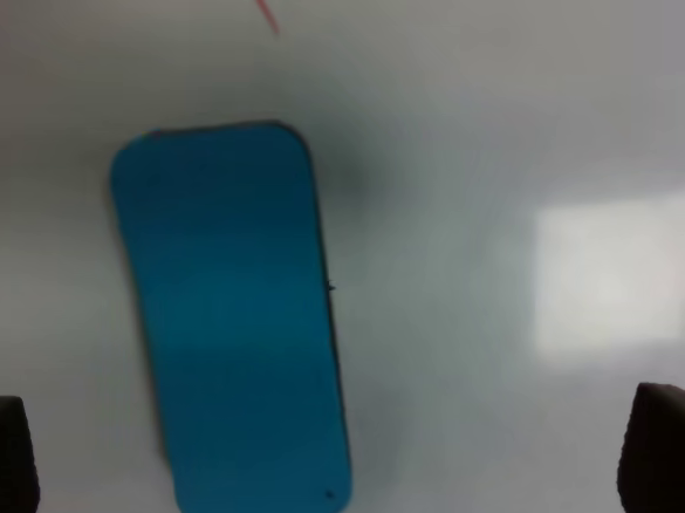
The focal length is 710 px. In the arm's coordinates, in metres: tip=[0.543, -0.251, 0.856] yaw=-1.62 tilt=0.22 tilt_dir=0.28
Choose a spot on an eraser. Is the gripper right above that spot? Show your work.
Eraser: at (234, 322)
Going straight down, the gripper lands at: (332, 339)
Offset right in the picture ≈ -0.027 m
Offset up in the picture ≈ 0.004 m
Picture right, in the arm's axes = (cos(yaw), sin(yaw)) = (cos(-1.62), sin(-1.62)) = (-0.049, -0.999)
Picture up, in the arm's axes = (-sin(yaw), cos(yaw)) = (0.999, -0.049)
Move = offset right × picture right + offset up × picture up = -0.027 × (-0.049, -0.999) + 0.004 × (0.999, -0.049) = (0.005, 0.027) m
Target = tip + move = (0.543, -0.251) + (0.005, 0.027) = (0.548, -0.224) m
Length of the move = √(0.005² + 0.027²) = 0.027 m
Lined up (within 0.02 m)? 0.027 ≥ 0.02, so no
